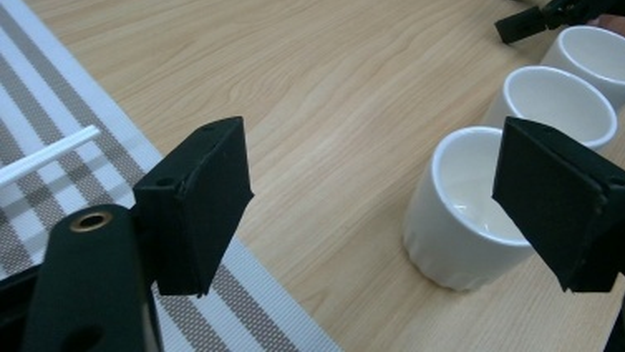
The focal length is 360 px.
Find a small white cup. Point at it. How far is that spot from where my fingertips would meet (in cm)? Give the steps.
Where the fingertips would meet: pixel (367, 137), depth ≈ 10.8 cm
Small white cup: pixel (546, 95), depth ≈ 22.4 cm
Ahead = object depth − fingertip depth = 22.4 − 10.8 = 11.6 cm
Right of the fingertips ≈ 11.7 cm
Down from the fingertips ≈ -3.1 cm
Distance = √(ahead² + right² + down²) = √(11.6² + 11.7² + (-3.1)²) = 16.8 cm
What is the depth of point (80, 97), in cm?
25.7
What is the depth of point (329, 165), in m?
0.242
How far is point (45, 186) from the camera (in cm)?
21.2
